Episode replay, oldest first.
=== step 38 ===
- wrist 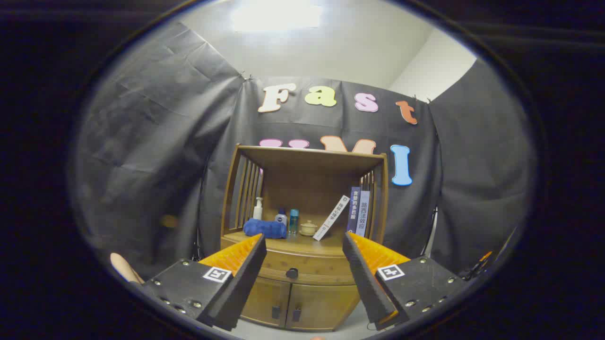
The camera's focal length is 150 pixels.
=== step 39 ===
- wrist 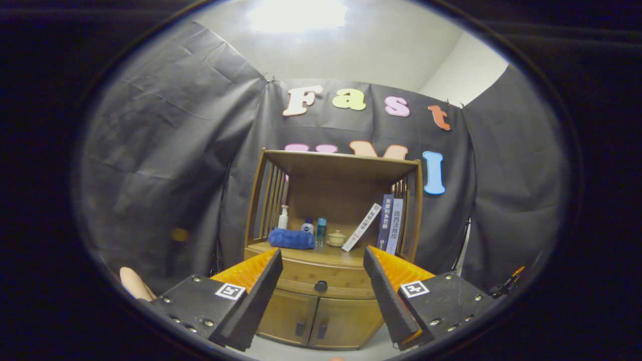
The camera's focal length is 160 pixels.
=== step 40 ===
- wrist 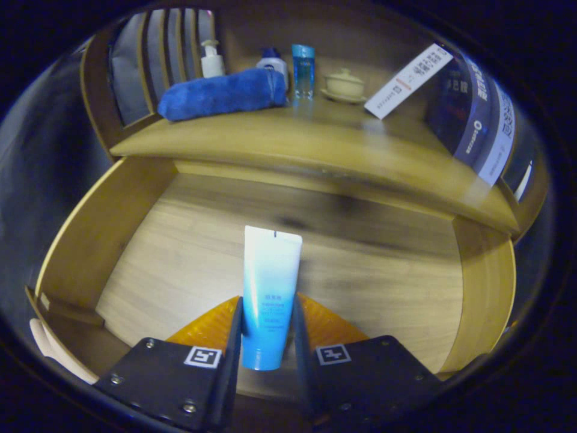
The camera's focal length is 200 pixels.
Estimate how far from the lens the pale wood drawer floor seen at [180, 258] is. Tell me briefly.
0.20 meters, roughly.

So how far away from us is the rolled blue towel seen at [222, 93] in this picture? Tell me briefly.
Depth: 0.18 meters.

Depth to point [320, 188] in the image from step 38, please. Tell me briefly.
Roughly 0.83 meters.

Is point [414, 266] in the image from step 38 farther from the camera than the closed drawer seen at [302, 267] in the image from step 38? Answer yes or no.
No.

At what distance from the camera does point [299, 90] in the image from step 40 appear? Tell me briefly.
0.29 meters, roughly.

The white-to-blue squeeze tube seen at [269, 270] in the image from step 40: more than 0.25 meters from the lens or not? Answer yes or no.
No.

